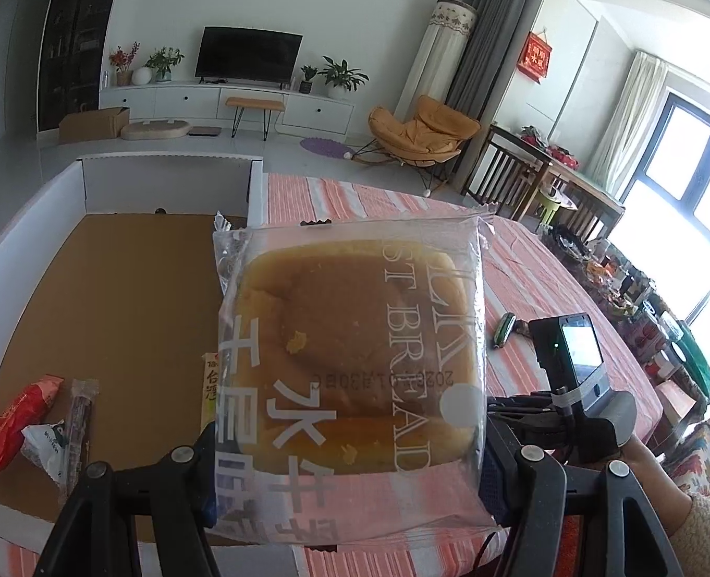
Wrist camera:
[request] Point (x=389, y=165) or point (x=148, y=189): which one is nearer the camera?
[reply] point (x=148, y=189)
[request] Point (x=407, y=352) or point (x=491, y=130): which one is nearer the camera?
[reply] point (x=407, y=352)
[request] Point (x=579, y=209) or point (x=100, y=195): which one is nearer the camera?
[reply] point (x=100, y=195)
[request] How much is the distance from point (x=579, y=209) to point (x=148, y=189) in cm?
[reply] around 364.4 cm
[request] Distance from point (x=100, y=195) to point (x=407, y=352) in cm?
[reply] around 50.4 cm
[request] Report the depth value at point (x=529, y=233). I need it in cm.
[reply] around 88.7 cm
[request] How far do you reckon point (x=529, y=233) is from point (x=491, y=130) in cm?
[reply] around 187.8 cm
